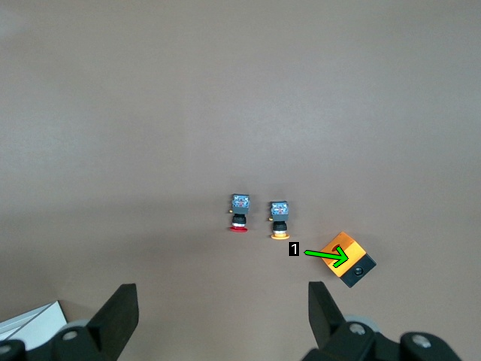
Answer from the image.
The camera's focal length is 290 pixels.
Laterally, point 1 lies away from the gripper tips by 0.211 m to the right.
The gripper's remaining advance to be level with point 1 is 0.375 m.
